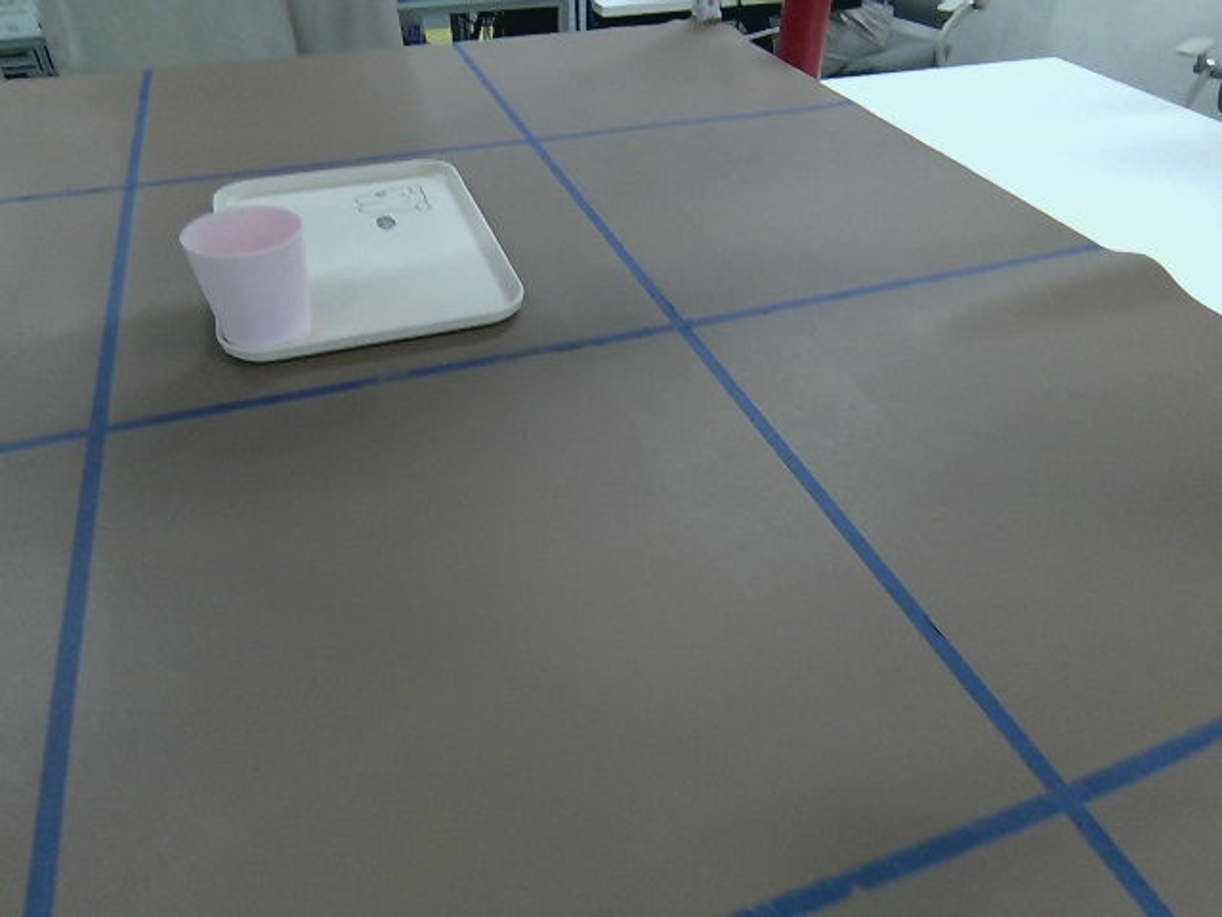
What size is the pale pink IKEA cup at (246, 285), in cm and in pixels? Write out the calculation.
True size ≈ 9.6 cm
Edge pixels: (238, 209), (254, 347)
Size in the image = √((254 - 238)² + (347 - 209)²) = 139 px
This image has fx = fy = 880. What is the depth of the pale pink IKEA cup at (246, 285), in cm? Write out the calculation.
Distance from the camera = focal length × true size / size in the image = 880 × 9.6 / 139 = 60.8 cm
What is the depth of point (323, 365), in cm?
60.9
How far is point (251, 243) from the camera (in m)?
0.616
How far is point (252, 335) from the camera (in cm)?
60.8
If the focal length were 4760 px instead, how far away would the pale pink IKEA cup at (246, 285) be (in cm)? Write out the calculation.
Distance from the camera = focal length × true size / size in the image = 4760 × 9.6 / 139 = 328.7 cm
